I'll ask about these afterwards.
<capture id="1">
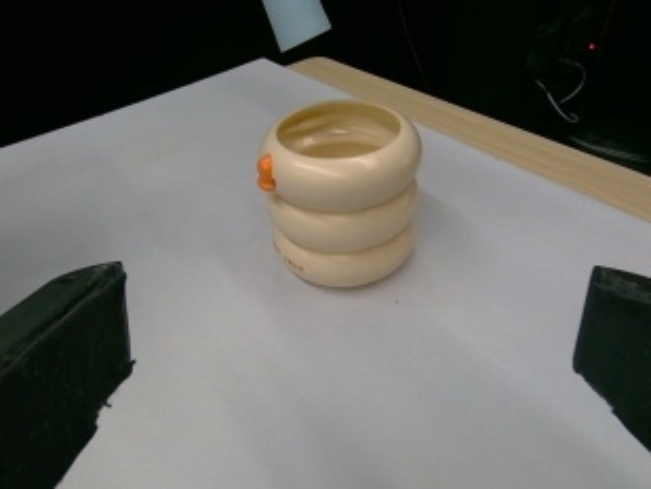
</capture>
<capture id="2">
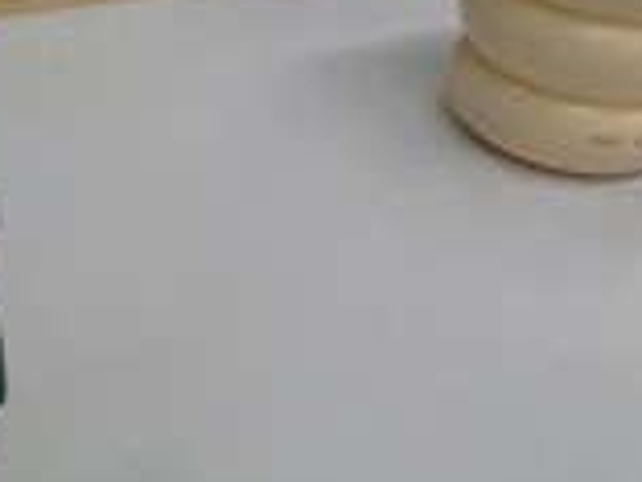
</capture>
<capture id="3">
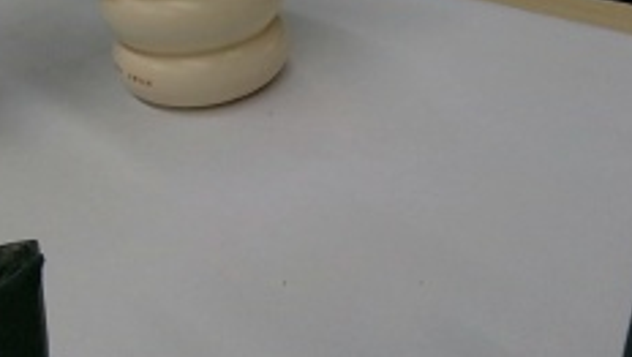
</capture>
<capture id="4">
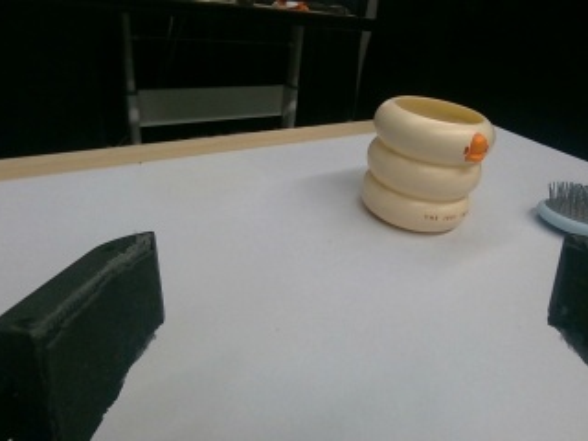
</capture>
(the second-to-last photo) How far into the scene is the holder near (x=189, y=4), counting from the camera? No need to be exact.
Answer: 12 inches
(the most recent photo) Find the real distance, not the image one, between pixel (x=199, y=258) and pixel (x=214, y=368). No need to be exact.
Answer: 4 inches
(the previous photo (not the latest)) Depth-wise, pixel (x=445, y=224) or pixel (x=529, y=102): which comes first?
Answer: pixel (x=445, y=224)
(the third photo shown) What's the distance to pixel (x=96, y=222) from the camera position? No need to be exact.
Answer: 10 inches
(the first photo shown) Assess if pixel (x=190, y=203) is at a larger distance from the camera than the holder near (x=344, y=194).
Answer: yes
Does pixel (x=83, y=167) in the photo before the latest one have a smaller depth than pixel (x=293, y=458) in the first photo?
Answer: no
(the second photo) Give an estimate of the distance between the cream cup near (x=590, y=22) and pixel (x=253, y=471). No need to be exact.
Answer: 8 inches
